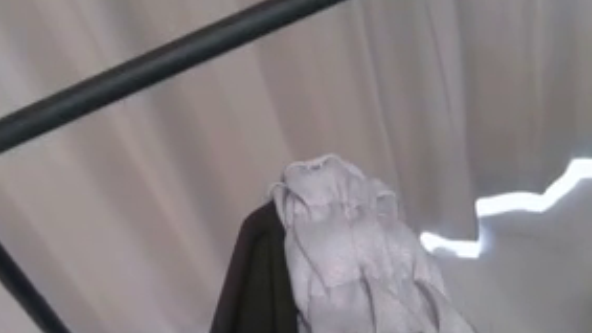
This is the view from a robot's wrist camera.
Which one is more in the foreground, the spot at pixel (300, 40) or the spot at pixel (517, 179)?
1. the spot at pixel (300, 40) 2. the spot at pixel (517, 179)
1

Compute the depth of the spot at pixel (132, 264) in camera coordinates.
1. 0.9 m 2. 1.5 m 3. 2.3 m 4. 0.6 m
2

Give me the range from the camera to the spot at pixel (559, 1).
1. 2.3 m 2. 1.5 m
2

